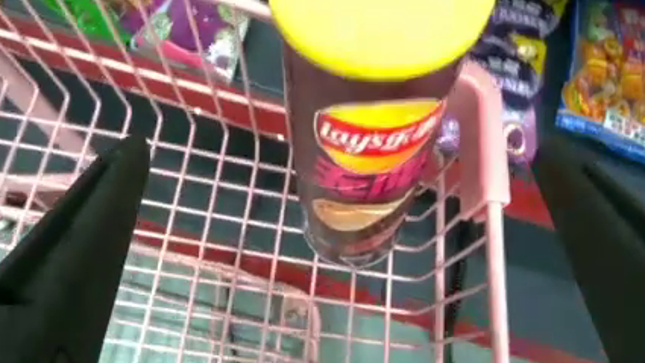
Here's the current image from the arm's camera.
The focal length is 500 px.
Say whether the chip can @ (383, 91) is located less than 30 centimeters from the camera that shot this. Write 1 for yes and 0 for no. 1
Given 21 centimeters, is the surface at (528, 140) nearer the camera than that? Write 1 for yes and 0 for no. 0
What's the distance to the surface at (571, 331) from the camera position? 85.7 centimeters
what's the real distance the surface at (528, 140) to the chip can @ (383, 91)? 38.6 centimeters
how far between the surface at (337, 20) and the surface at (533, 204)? 41.1 centimeters
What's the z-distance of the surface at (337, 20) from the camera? 14.5 centimeters
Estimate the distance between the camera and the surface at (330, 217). 24.6 centimeters
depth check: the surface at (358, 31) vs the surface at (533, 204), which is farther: the surface at (533, 204)
